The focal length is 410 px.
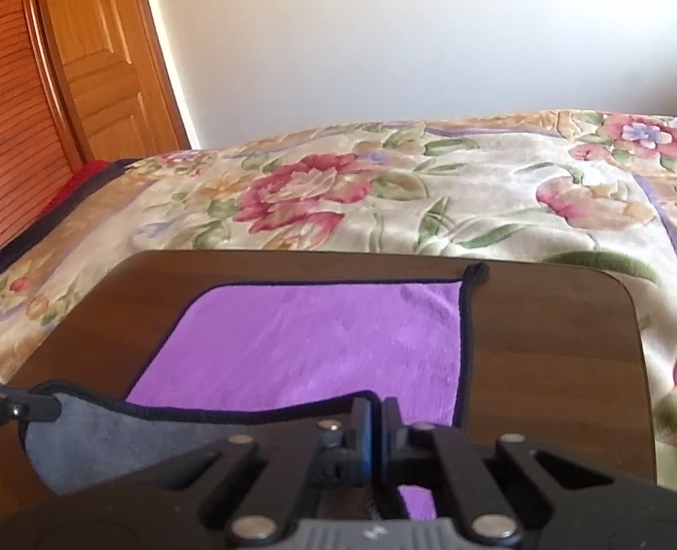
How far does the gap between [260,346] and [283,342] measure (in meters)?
0.021

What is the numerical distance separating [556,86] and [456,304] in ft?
4.266

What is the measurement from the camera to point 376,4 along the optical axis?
50.24 inches

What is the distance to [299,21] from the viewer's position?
1416 millimetres

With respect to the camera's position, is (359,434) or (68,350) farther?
(68,350)

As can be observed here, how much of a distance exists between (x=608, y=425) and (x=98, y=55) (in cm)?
197.0

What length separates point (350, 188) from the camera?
2.043 feet

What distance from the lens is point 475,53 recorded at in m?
1.251

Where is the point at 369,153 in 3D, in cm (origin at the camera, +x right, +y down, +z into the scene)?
(5.3, -22.2, 72.5)

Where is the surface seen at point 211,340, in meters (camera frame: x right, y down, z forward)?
(-0.115, 0.057, 0.354)

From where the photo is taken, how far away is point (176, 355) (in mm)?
348

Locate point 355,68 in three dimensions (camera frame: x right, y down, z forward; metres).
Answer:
(0.051, -0.809, 1.460)

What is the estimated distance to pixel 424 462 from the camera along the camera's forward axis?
0.086 meters

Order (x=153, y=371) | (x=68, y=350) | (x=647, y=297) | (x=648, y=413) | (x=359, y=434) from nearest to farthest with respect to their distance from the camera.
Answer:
(x=359, y=434), (x=648, y=413), (x=647, y=297), (x=153, y=371), (x=68, y=350)

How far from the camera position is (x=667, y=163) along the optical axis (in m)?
0.487

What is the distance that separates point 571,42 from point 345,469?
5.010 ft

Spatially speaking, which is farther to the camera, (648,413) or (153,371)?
(153,371)

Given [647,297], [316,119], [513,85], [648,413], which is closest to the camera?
[648,413]

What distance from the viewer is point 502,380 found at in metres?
0.253

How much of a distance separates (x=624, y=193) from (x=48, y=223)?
109.4cm

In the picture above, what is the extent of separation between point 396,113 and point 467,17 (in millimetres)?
476

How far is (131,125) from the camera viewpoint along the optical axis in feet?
5.202

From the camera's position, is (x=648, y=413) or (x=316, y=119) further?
(x=316, y=119)
